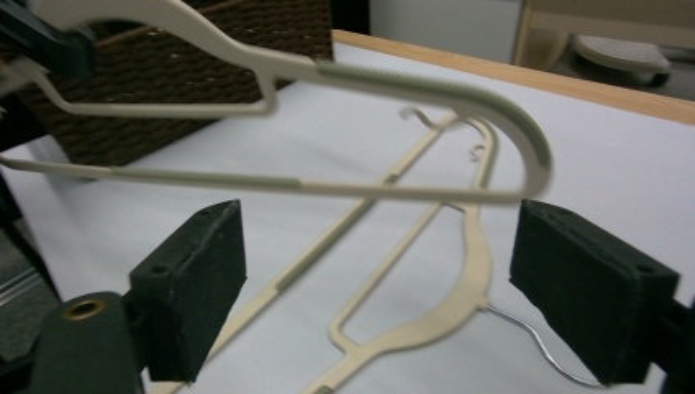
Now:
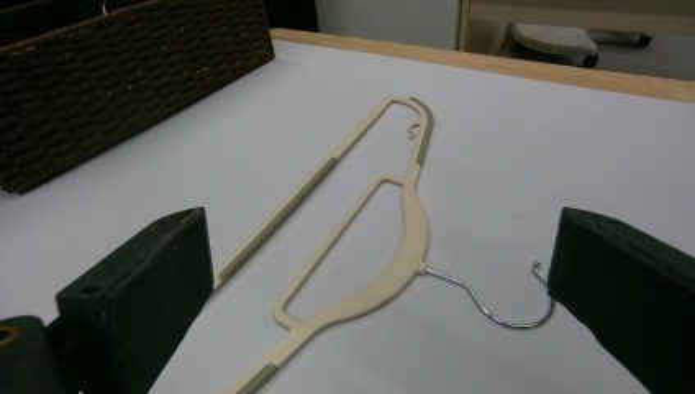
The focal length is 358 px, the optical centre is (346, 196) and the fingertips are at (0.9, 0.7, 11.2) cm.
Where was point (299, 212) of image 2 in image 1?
[356, 228]
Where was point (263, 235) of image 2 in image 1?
[320, 249]
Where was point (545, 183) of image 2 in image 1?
[618, 221]
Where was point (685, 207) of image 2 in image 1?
out of view
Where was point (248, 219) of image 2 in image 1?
[304, 229]
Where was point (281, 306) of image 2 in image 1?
[336, 325]
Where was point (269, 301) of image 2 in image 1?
[325, 319]
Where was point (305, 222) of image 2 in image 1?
[362, 239]
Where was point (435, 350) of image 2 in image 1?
out of view
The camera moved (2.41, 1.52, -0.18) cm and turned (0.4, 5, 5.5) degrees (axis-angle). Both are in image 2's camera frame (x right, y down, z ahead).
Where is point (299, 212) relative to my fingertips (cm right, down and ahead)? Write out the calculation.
In image 1: (356, 228)
Lens distortion: small
Without the rotation = (356, 228) rotated by (-0.4, -5, -5.5) degrees = (328, 231)
Disparity in x = 328 - 299 = 29 px
Pixels from centre = 328 - 346 = -18 px
Depth = (focal length · move right - pixels from centre · move ahead) / disparity = (358 · 2.41 - (-18) · (-0.18)) / 29 = (862.78 - 3.24) / 29 = 859.54 / 29 = 29.6 cm
Right of the camera = (x - centre x) · depth / focal length = (299 - 346) · 29.6 / 358 = -3.9 cm
Down from the camera = (y - centre y) · depth / focal length = (212 - 196) · 29.6 / 358 = 1.3 cm
From the fingertips = (right, down, depth) - fingertips = (-3.9, 1.3, 29.6) - (0.9, 0.7, 11.2) = (-4.8, 0.6, 18.4) cm
Between the fingers? no
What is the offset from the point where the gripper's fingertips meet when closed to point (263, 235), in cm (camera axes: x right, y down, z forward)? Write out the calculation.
In image 1: (320, 249)
Lens distortion: small
Without the rotation = (320, 249) rotated by (-0.4, -5, -5.5) degrees = (294, 256)
Disparity in x = 294 - 263 = 31 px
Pixels from centre = 294 - 346 = -52 px
Depth = (focal length · move right - pixels from centre · move ahead) / disparity = (358 · 2.41 - (-52) · (-0.18)) / 31 = (862.78 - 9.36) / 31 = 853.42 / 31 = 27.5 cm
Right of the camera = (x - centre x) · depth / focal length = (263 - 346) · 27.5 / 358 = -6.4 cm
Down from the camera = (y - centre y) · depth / focal length = (235 - 196) · 27.5 / 358 = 3.0 cm
From the fingertips = (right, down, depth) - fingertips = (-6.4, 3.0, 27.5) - (0.9, 0.7, 11.2) = (-7.3, 2.3, 16.3) cm
Between the fingers? no
